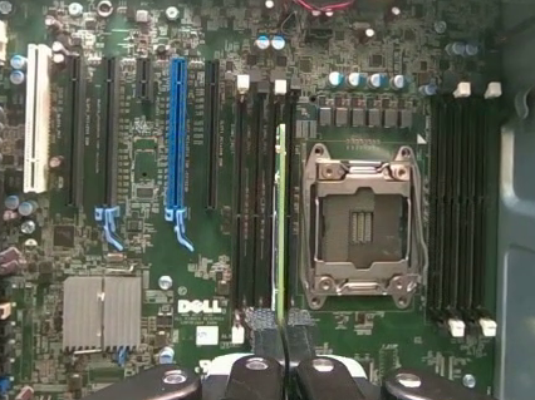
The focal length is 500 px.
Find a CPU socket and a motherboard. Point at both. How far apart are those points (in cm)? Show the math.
CPU socket: at (362, 247), depth ≈ 30.9 cm
Motherboard: at (217, 161), depth ≈ 30.4 cm
Gap in the image plane ≈ 10.5 cm
Depth gap = 30.9 - 30.4 = 0.5 cm
Total distance = √(gap in the image plane² + depth gap²) = √(10.5² + 0.5²) = 10.5 cm
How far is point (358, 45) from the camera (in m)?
0.313
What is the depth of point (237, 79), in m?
0.293
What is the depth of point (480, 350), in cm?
31.8
